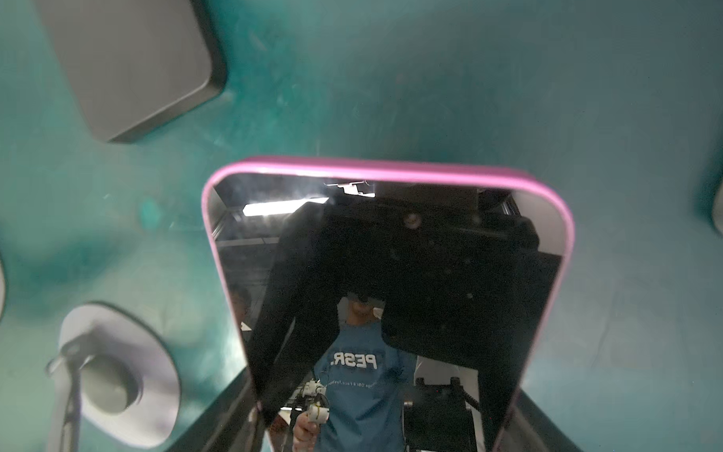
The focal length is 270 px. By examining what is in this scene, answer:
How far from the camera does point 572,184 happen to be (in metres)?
0.087

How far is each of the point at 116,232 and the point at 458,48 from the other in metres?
0.175

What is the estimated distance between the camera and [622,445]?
0.100 m

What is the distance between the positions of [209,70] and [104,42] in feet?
0.164

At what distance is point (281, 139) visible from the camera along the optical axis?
0.109m

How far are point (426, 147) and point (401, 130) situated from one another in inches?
0.43

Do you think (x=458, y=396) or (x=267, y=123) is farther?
(x=267, y=123)

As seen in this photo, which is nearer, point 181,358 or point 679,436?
point 679,436

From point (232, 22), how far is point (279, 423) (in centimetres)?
13.4

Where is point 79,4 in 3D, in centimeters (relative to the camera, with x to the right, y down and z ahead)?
(-11.4, -8.4, 11.1)

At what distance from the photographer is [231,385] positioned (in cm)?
7.1

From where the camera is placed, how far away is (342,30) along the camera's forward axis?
0.095 meters

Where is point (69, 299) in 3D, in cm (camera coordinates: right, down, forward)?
(-16.4, 3.8, 15.9)

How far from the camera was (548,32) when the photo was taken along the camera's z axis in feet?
0.261

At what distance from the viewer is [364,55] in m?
0.095

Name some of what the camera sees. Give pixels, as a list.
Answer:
- pink-cased phone [389, 255]

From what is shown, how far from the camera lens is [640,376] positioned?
0.094m
